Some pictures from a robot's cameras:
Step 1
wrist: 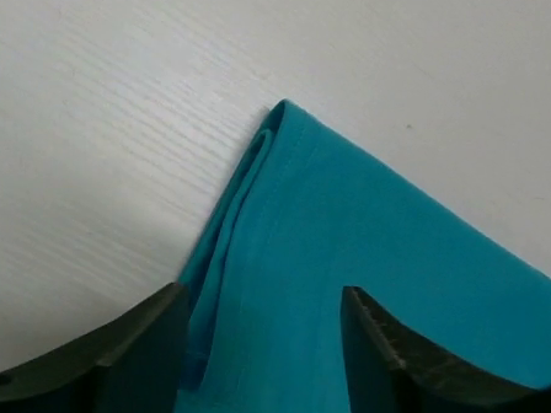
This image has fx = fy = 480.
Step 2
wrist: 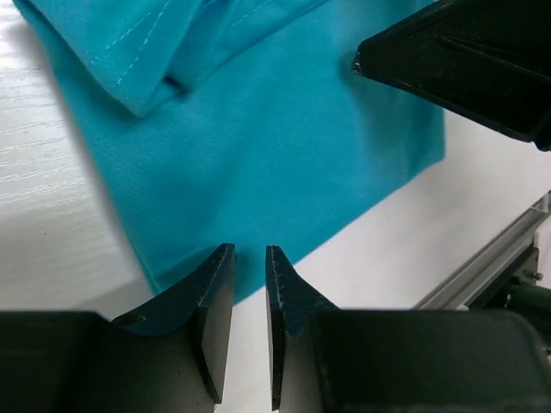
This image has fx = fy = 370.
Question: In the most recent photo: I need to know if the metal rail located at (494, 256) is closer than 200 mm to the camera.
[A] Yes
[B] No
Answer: B

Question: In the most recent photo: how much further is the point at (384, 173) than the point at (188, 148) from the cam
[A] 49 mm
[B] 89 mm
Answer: B

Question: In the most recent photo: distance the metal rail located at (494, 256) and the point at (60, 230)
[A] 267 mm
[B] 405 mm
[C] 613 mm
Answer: B

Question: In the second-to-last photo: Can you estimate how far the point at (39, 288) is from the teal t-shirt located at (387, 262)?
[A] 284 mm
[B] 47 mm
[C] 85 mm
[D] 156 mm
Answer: D

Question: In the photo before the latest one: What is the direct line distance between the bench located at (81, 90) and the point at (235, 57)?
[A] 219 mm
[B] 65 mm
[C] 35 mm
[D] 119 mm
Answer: B

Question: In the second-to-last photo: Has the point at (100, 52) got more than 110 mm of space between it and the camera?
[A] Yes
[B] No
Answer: A

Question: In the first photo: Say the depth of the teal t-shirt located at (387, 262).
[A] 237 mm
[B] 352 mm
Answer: A

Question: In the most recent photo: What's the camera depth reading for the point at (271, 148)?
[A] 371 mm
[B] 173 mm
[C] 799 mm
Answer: B

